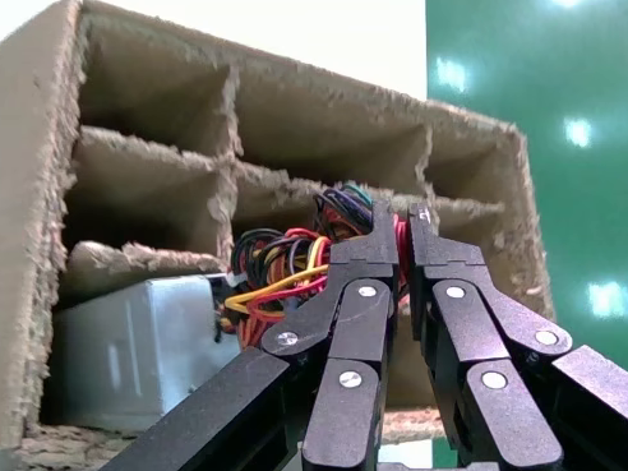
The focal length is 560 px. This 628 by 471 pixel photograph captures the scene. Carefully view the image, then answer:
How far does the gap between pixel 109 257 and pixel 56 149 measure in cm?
6.4

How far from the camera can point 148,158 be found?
0.35 m

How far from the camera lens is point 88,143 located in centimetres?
32.8

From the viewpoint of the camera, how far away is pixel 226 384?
0.09 metres

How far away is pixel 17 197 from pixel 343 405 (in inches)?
10.67

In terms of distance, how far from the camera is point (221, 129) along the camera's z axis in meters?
0.38

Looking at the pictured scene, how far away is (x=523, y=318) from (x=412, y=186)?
14.36 inches

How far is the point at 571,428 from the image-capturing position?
91 millimetres

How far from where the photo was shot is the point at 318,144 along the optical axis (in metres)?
0.48

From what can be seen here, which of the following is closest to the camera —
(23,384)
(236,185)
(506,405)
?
(506,405)

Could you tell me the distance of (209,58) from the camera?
37.8cm

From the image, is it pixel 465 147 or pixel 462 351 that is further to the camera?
pixel 465 147

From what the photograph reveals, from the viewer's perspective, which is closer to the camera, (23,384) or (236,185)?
(23,384)

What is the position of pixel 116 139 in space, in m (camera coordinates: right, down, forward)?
(-0.115, -0.057, 0.336)

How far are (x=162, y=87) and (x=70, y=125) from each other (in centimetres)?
9.5

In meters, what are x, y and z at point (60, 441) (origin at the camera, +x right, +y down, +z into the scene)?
(-0.118, 0.096, 0.275)

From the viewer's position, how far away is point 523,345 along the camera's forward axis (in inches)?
3.79

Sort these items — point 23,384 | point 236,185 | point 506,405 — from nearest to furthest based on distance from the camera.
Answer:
1. point 506,405
2. point 23,384
3. point 236,185

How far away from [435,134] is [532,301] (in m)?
0.16

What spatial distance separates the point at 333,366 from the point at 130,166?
29.2 centimetres

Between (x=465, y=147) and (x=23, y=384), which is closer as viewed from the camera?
(x=23, y=384)

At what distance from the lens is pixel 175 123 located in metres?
0.43

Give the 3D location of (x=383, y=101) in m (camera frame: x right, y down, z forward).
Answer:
(0.055, -0.105, 0.429)
